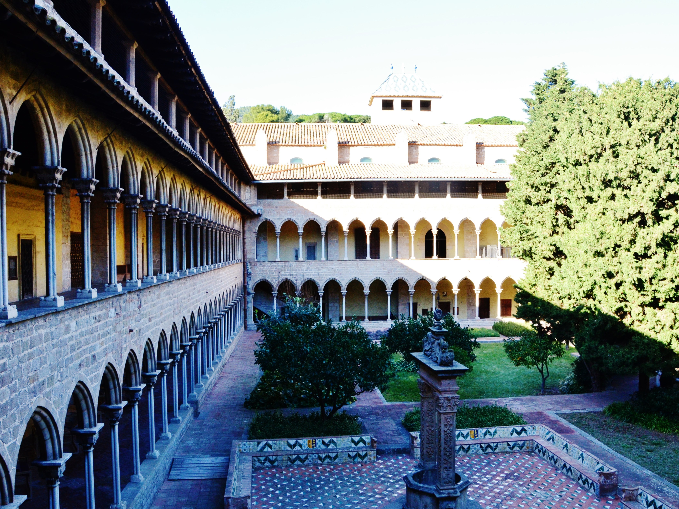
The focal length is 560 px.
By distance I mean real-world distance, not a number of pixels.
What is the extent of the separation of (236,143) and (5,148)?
555 inches

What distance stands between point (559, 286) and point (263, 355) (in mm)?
9759

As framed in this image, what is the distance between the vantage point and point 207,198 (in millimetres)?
17920

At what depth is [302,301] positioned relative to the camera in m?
28.0

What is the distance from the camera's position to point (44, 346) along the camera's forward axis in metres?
6.03

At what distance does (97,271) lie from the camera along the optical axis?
12.7 meters

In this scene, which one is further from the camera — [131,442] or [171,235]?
[171,235]

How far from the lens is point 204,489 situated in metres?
11.1

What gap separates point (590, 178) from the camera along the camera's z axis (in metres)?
16.5

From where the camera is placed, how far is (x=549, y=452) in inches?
490

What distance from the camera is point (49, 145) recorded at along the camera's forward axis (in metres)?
6.24

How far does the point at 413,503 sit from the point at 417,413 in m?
5.90

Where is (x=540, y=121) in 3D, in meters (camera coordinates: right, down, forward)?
(8.19, -5.42, 22.71)

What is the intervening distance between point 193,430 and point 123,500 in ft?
17.5

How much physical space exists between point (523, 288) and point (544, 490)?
10.8m

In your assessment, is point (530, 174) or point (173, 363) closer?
point (173, 363)

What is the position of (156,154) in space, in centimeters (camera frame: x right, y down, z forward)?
(-359, -196, 1091)

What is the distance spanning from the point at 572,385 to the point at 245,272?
717 inches

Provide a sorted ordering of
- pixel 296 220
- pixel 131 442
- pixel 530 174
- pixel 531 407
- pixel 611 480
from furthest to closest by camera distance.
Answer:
pixel 296 220 > pixel 530 174 > pixel 531 407 > pixel 131 442 > pixel 611 480

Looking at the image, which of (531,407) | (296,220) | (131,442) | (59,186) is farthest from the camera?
(296,220)

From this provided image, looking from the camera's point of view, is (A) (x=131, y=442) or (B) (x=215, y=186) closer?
(A) (x=131, y=442)

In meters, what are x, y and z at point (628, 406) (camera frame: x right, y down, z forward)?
(8.27, 4.35, 15.99)

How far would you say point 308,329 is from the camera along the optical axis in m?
14.4
